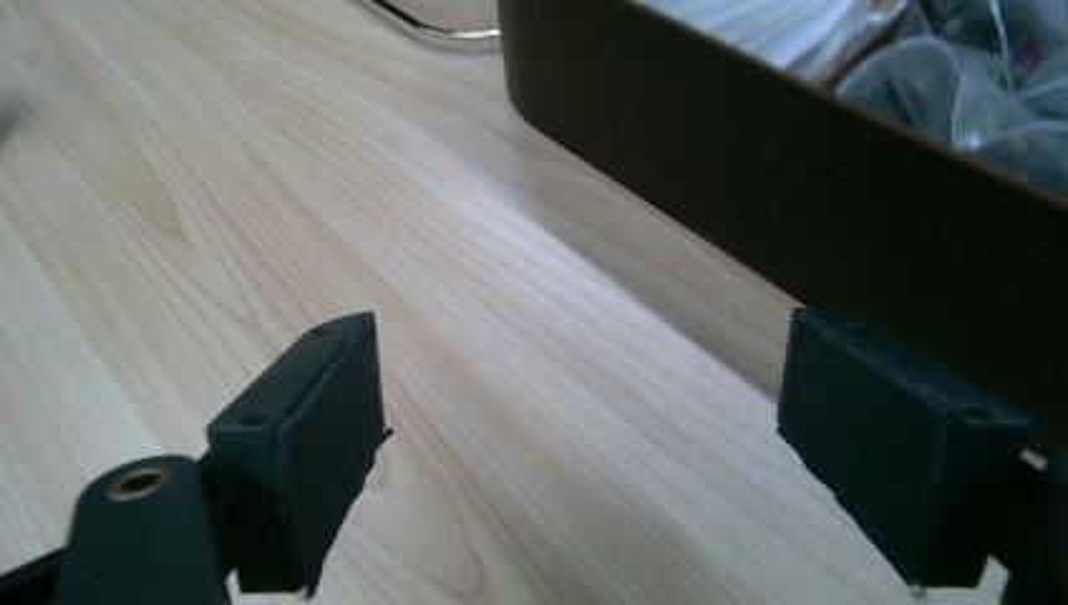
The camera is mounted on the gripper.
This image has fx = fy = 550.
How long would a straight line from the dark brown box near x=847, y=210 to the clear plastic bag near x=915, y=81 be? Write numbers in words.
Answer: Thirty-four millimetres
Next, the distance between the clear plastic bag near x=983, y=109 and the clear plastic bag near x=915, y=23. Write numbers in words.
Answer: Thirty-seven millimetres
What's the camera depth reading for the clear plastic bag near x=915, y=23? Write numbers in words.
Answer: One hundred forty-five millimetres
